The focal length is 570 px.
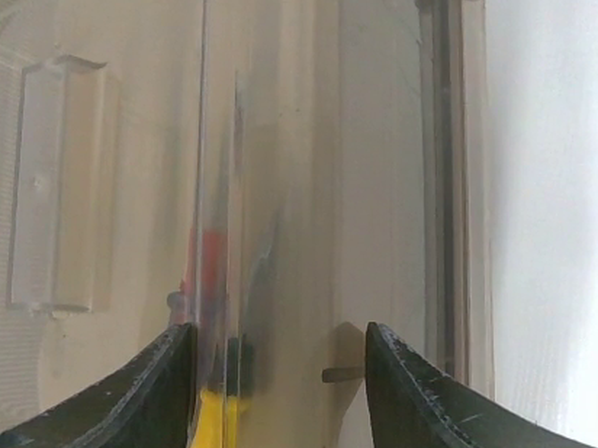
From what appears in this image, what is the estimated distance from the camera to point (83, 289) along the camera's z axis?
19.2 centimetres

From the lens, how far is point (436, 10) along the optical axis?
210mm

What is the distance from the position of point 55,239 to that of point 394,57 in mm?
129

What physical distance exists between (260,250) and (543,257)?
0.208m

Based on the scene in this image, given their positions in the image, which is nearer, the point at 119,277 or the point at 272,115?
the point at 272,115

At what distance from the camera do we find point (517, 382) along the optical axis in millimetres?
295

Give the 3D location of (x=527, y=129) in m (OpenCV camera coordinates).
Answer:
(0.123, -0.050, 0.314)

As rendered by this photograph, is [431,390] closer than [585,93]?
Yes

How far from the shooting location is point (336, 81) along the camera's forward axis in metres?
0.157

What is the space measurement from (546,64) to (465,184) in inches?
5.96

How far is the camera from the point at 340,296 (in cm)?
15.0

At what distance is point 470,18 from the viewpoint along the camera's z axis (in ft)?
0.697

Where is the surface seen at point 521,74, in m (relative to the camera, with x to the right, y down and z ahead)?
(0.122, -0.081, 0.320)

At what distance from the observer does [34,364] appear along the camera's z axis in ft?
0.638

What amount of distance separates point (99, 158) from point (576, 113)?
0.242 m

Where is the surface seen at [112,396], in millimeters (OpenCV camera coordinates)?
(-31, 29, 92)

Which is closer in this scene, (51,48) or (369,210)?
(369,210)

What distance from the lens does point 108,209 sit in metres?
0.193

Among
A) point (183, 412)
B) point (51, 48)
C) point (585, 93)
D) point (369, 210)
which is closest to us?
point (183, 412)

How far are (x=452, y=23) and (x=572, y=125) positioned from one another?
13.0cm

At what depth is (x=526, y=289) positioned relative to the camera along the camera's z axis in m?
0.301

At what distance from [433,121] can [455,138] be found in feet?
0.033

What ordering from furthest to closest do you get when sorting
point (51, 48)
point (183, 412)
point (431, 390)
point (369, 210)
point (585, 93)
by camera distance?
point (585, 93) > point (51, 48) > point (369, 210) > point (183, 412) > point (431, 390)
